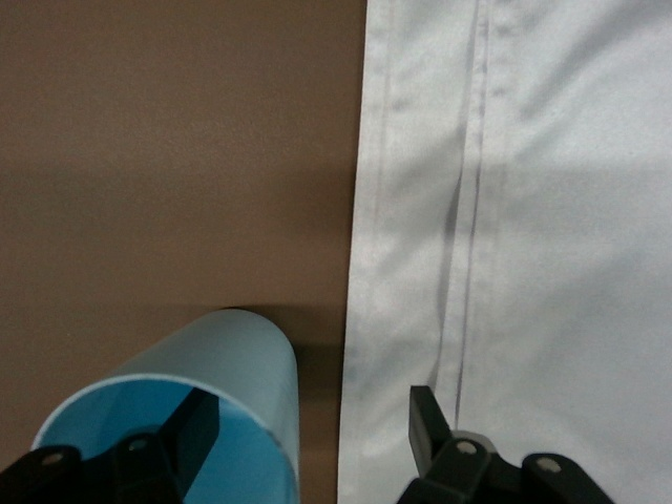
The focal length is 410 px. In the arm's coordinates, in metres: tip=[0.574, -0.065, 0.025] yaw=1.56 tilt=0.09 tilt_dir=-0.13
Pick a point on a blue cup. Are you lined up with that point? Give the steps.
Blue cup: pixel (226, 382)
Going straight down, the gripper lands at: (313, 410)
Offset right in the image ≈ -0.020 m
Offset up in the image ≈ 0.037 m
Image right, in the arm's axes = (cos(yaw), sin(yaw)) = (cos(1.56), sin(1.56)) = (0.011, 1.000)
Image up, in the arm's axes = (-sin(yaw), cos(yaw)) = (-1.000, 0.011)
Move = offset right × image right + offset up × image up = -0.020 × (0.011, 1.000) + 0.037 × (-1.000, 0.011) = (-0.037, -0.020) m
Target = tip + move = (0.574, -0.065) + (-0.037, -0.020) = (0.537, -0.085) m
Distance to move = √((-0.037)² + (-0.020)²) = 0.042 m
Lined up (within 0.02 m)? 0.042 ≥ 0.02, so no
